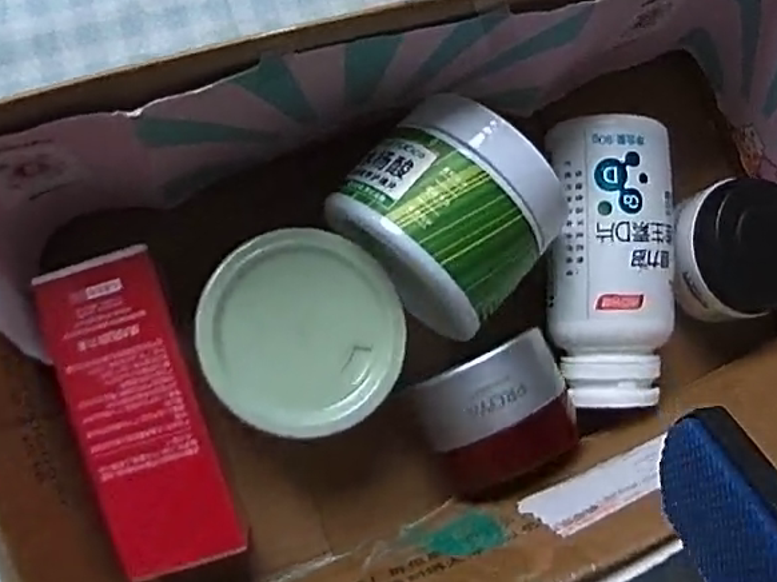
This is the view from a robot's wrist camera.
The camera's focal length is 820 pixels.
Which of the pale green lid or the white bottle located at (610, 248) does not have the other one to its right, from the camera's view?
the white bottle
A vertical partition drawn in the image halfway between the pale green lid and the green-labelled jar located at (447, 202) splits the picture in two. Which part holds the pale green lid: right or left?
left
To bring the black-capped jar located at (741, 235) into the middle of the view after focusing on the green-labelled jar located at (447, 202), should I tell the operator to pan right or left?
right
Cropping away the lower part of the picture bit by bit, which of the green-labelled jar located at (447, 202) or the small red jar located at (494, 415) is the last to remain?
the green-labelled jar
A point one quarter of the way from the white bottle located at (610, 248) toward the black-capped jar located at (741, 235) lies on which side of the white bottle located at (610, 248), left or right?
right
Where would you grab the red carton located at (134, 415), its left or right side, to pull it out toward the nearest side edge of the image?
left
